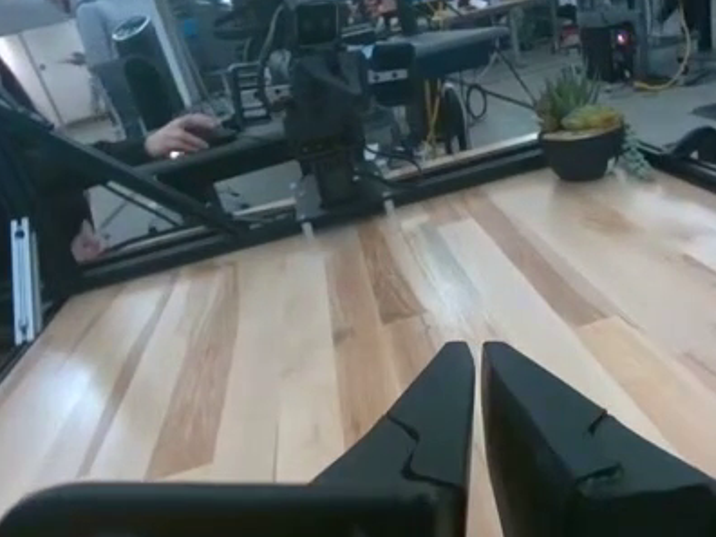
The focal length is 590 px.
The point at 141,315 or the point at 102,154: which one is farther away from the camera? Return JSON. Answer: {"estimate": "point at 102,154"}
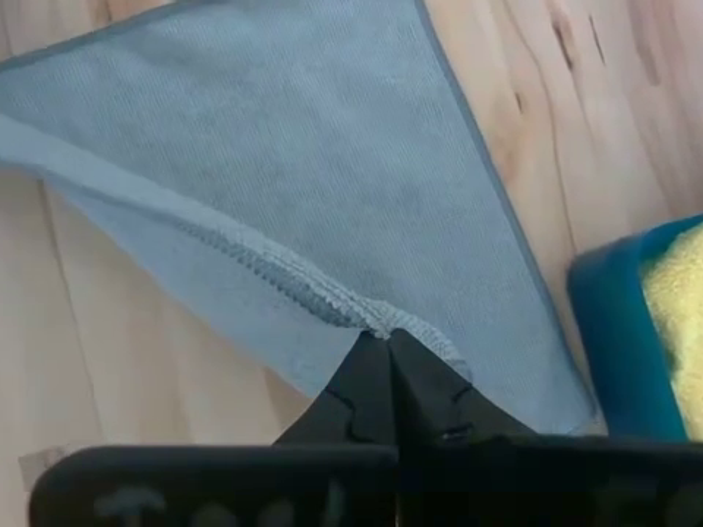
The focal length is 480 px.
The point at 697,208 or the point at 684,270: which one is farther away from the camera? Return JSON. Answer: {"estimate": "point at 697,208"}
